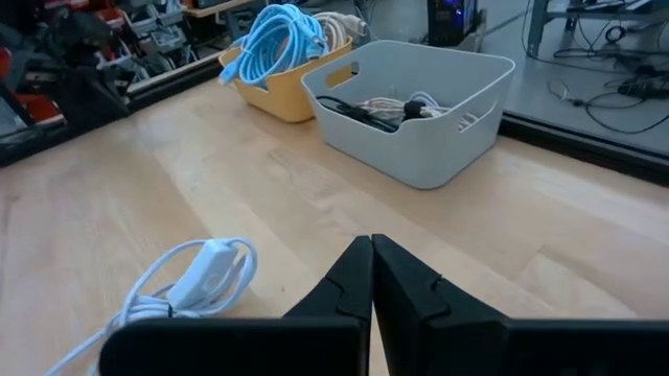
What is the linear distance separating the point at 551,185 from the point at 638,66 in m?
2.479

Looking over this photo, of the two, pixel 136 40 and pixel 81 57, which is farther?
pixel 136 40

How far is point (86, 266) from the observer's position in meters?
0.332

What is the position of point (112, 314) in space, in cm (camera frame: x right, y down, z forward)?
(-18.7, 10.4, 28.0)

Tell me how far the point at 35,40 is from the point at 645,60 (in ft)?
9.431

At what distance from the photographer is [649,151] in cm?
28.2

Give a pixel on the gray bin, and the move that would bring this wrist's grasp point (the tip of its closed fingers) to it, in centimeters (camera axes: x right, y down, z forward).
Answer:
(418, 141), offset (5.8, -5.9, 17.2)

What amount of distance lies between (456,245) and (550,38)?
3080 millimetres

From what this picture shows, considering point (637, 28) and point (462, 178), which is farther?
point (637, 28)

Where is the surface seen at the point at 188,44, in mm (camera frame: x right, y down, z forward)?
(-934, -925, 2129)

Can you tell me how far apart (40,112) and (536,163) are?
2835 millimetres

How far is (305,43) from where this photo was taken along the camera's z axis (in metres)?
0.462

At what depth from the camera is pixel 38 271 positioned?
0.342 metres

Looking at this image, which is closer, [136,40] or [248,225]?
[248,225]

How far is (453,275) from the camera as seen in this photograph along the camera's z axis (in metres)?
0.248

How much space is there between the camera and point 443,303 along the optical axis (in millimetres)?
62

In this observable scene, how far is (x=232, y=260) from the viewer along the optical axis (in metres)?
0.245

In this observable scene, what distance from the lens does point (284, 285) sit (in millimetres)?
269
